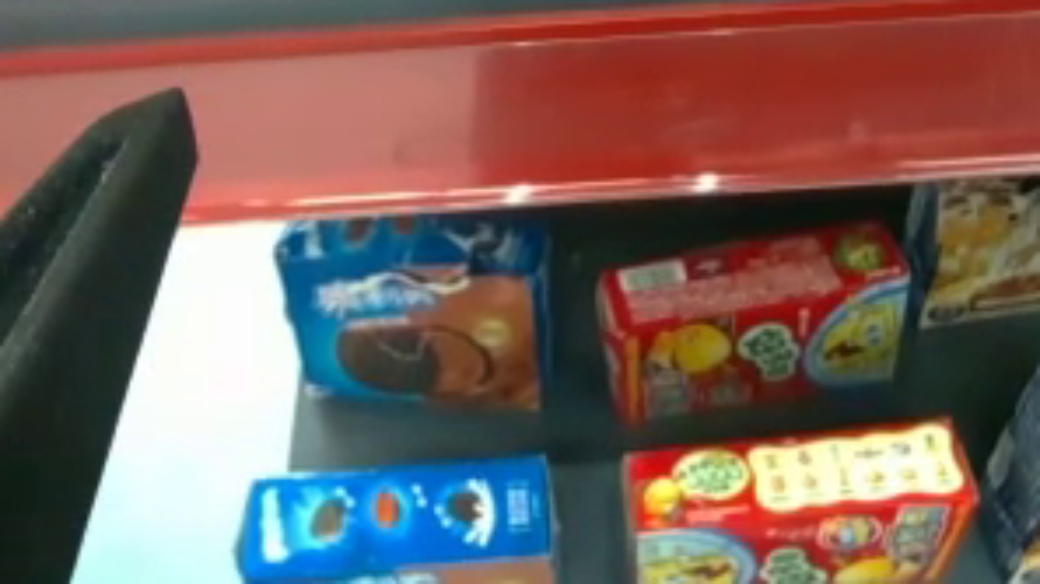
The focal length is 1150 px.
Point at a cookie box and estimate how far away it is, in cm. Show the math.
Pixel: (838, 508)
Edge pixels: (634, 535), (975, 497)
Span in the image = sqrt((975 - 634)**2 + (535 - 497)**2) = 343 px
Real span ~ 14.1 cm
Distance from the camera = focal length * real span / span in the image = 1150 * 14.1 / 343 = 47.3 cm
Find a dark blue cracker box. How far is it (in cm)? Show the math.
Pixel: (393, 557)
Edge pixels: (239, 569), (550, 546)
Span in the image = sqrt((550 - 239)**2 + (569 - 546)**2) = 312 px
Real span ~ 12.6 cm
Distance from the camera = focal length * real span / span in the image = 1150 * 12.6 / 312 = 46.4 cm
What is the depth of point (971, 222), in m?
0.549
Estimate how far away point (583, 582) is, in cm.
51.9
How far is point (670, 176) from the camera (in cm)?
23.4
